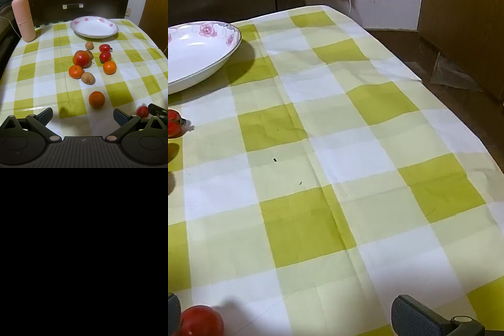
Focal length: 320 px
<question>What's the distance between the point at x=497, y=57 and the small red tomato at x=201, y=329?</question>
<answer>78.5 centimetres</answer>
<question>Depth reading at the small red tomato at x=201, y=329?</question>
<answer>14.3 centimetres</answer>
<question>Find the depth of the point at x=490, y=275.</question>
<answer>19.7 centimetres</answer>
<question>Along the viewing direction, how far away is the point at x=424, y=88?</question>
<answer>33.9 centimetres</answer>
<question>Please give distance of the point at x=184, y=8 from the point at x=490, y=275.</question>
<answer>51.3 centimetres</answer>
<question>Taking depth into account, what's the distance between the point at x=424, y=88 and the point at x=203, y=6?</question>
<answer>34.7 centimetres</answer>
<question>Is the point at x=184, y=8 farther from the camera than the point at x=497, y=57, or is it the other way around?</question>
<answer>the point at x=497, y=57</answer>
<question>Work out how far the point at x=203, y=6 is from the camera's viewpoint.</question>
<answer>42.9 centimetres</answer>
